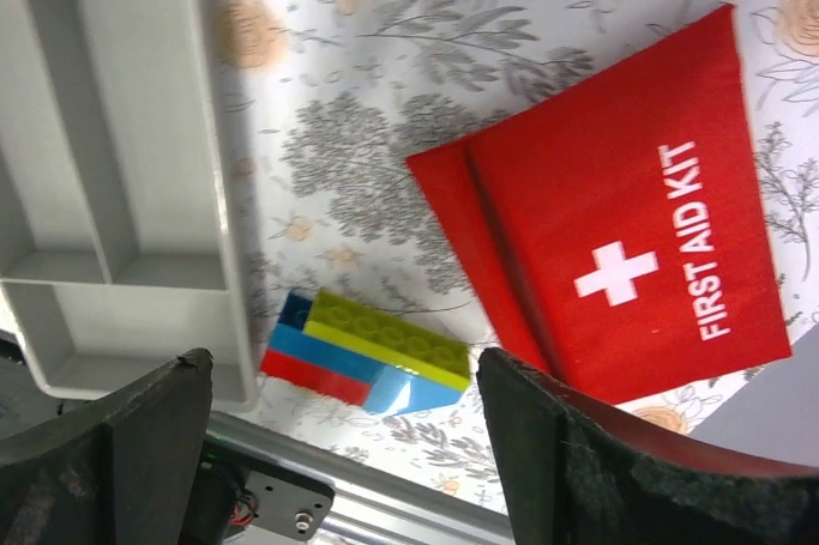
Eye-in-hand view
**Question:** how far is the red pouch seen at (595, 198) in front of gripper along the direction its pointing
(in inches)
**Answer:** Something like 3.9 inches.

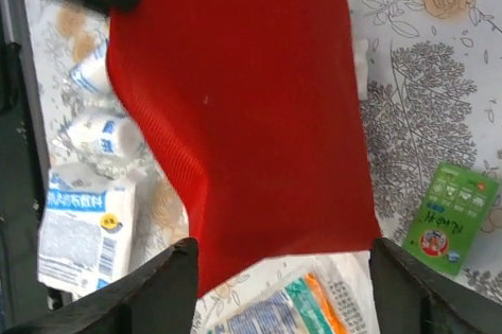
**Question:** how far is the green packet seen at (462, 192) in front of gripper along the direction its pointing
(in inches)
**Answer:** Something like 3.2 inches.

